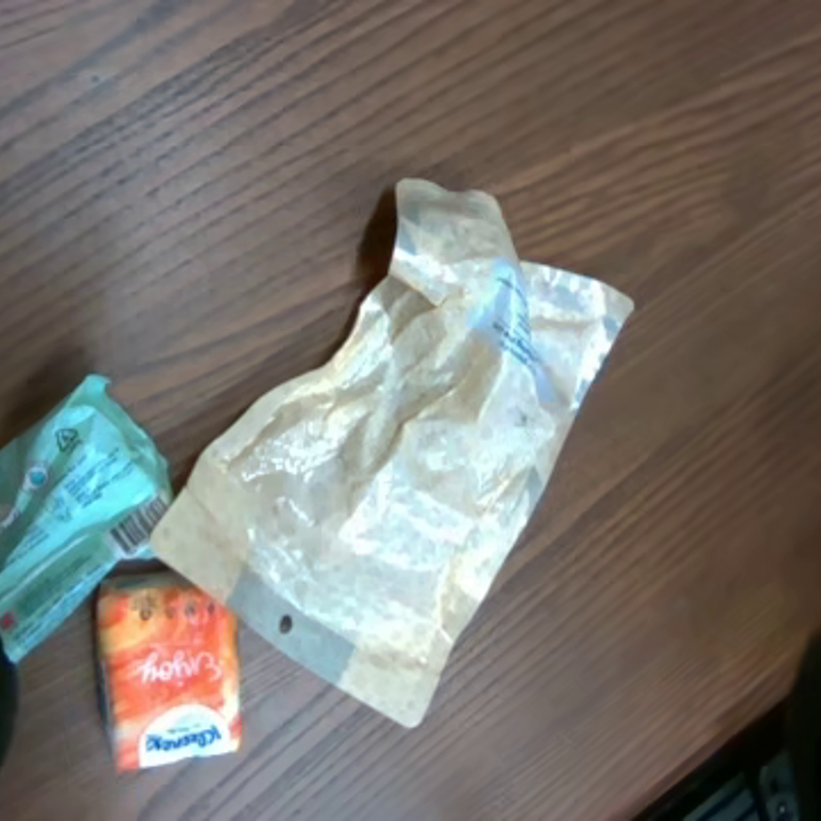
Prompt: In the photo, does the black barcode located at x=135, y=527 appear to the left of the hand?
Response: yes

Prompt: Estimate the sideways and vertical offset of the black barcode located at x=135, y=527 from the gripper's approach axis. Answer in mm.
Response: left: 84 millimeters; down: 90 millimeters

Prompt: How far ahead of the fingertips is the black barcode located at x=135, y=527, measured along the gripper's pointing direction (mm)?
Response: 162 millimeters

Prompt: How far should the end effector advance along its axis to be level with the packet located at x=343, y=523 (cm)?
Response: 18.3 centimeters

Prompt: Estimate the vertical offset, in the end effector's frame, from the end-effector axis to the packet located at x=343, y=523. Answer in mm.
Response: down: 103 millimeters

